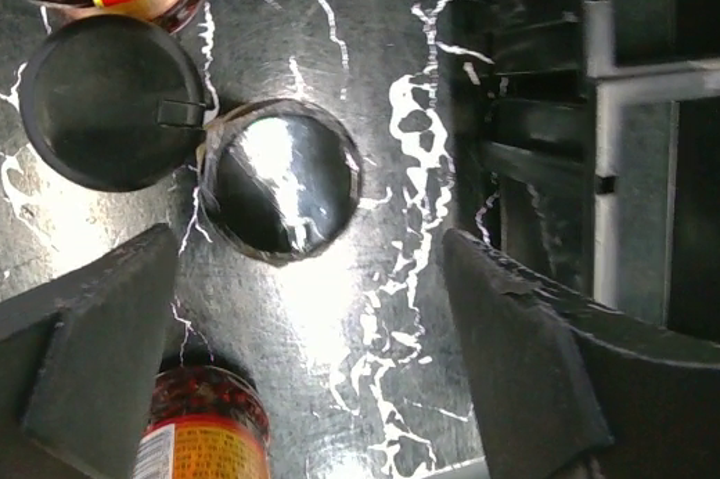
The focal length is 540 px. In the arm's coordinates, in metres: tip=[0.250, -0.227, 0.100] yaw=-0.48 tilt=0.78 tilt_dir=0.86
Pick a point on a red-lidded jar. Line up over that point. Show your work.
Red-lidded jar: pixel (205, 439)
Spot straight below the gripper: (313, 244)
Gap right in the image: about -0.029 m
Gap up in the image: about -0.078 m
Image right, in the arm's axes = (cos(yaw), sin(yaw)) = (cos(-0.48), sin(-0.48)) = (0.887, -0.462)
Image up, in the arm's axes = (-sin(yaw), cos(yaw)) = (0.462, 0.887)
Move = gap right * image right + gap up * image up = -0.029 * (0.887, -0.462) + (-0.078) * (0.462, 0.887) = (-0.062, -0.056) m
Target = tip + move = (0.250, -0.227) + (-0.062, -0.056) = (0.188, -0.283) m
Distance to move = sqrt((-0.062)^2 + (-0.056)^2) = 0.084 m
Lined up before moving (within 0.02 m)? 0.084 >= 0.02, so no
